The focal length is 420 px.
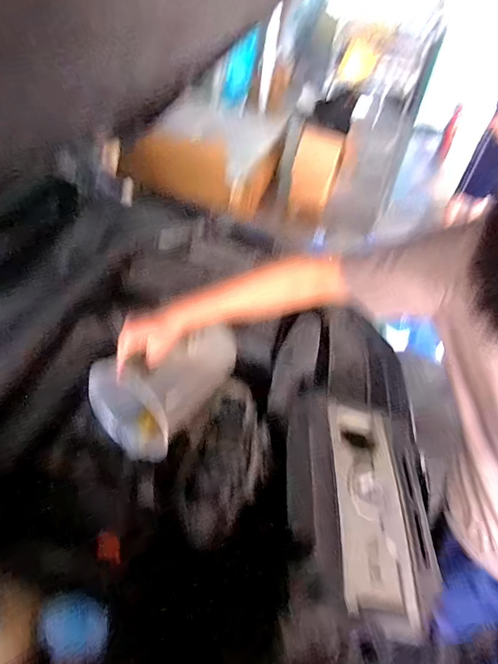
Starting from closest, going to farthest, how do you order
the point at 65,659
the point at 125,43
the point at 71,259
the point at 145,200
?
the point at 65,659 < the point at 71,259 < the point at 125,43 < the point at 145,200

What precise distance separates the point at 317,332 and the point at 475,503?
1.916ft

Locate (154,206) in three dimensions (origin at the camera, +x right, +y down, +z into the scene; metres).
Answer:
(-0.325, -0.431, 1.434)

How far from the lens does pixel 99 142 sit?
130.8 cm

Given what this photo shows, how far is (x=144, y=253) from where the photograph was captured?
127.2cm

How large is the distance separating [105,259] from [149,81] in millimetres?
591

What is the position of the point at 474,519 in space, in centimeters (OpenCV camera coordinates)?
(39.3, 32.7, 72.6)

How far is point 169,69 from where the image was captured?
1303 millimetres

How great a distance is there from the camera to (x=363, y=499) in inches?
31.72

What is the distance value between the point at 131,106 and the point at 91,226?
40.6 cm

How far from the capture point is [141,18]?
46.69 inches

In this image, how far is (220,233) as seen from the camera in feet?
4.857

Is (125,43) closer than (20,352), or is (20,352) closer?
(20,352)

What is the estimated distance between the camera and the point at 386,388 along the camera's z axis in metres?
1.117

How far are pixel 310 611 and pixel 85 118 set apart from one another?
1365mm

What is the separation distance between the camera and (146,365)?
2.301ft

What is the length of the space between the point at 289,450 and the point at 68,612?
0.473m

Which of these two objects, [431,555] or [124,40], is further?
[124,40]

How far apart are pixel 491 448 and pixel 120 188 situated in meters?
1.298

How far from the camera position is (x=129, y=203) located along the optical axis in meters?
1.423

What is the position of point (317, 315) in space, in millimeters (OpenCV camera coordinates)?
(201, -48, 1217)

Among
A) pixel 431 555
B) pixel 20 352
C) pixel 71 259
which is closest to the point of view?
pixel 431 555

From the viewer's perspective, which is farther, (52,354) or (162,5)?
(162,5)
